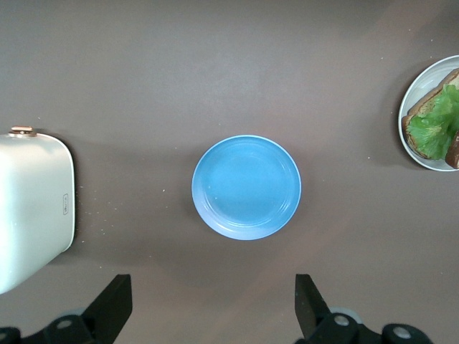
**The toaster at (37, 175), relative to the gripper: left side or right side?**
Left.

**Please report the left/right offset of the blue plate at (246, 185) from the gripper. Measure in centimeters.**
Right 3.7 centimeters.

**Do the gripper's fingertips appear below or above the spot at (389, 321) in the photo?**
Above.

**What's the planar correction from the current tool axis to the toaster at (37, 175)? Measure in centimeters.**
Left 28.2 centimeters, up 4.0 centimeters.

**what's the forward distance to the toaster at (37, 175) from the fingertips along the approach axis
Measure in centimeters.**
25.3 centimeters.

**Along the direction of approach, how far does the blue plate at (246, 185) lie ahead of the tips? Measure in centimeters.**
35.9 centimeters.

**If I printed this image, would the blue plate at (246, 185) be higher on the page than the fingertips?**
Yes.

